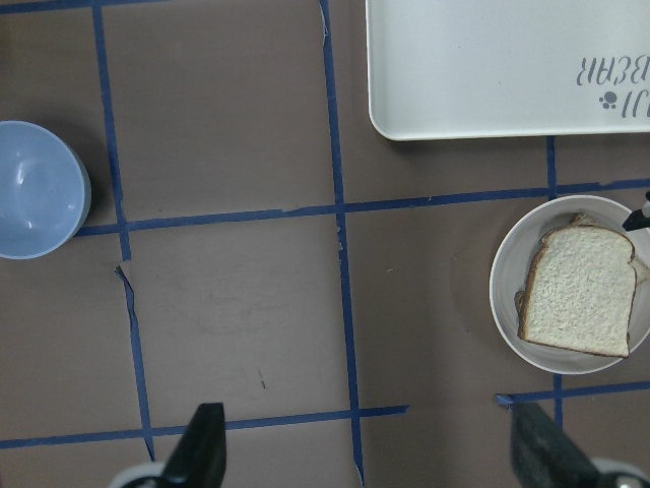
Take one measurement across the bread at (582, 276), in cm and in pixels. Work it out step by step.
Physical size: about 14.2 cm
Opposite edges: (567, 348), (594, 220)
Apparent size = sqrt((594 - 567)^2 + (348 - 220)^2) = 131 px
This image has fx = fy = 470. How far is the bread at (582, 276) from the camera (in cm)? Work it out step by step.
Distance = focal length * physical size / apparent size = 470 * 14.2 / 131 = 50.9 cm
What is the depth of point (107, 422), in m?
0.534
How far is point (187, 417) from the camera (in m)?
0.537
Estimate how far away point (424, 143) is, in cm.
51.7
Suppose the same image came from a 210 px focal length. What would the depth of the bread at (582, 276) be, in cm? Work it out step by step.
Distance = focal length * physical size / apparent size = 210 * 14.2 / 131 = 22.8 cm
